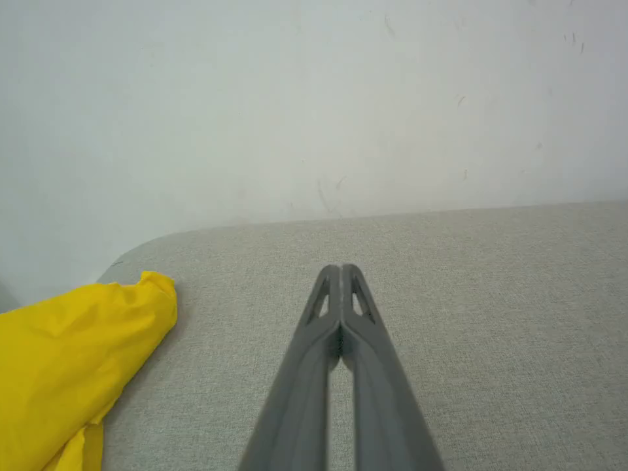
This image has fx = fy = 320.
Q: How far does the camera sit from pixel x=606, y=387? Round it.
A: 0.20 metres
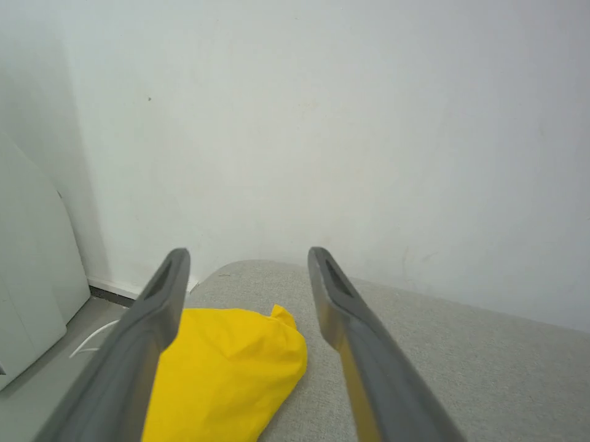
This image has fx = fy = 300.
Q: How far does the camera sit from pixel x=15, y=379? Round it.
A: 0.61 metres
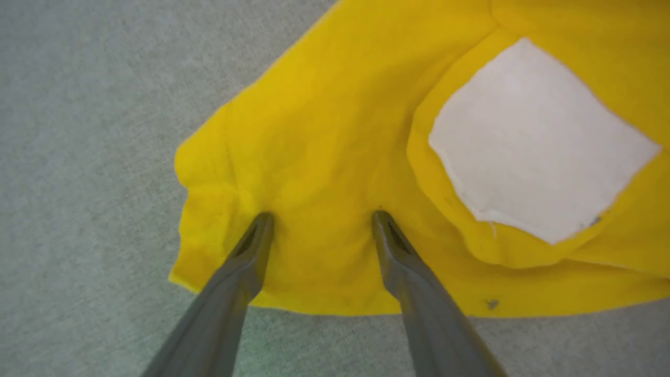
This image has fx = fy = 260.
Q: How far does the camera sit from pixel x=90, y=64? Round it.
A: 0.12 metres
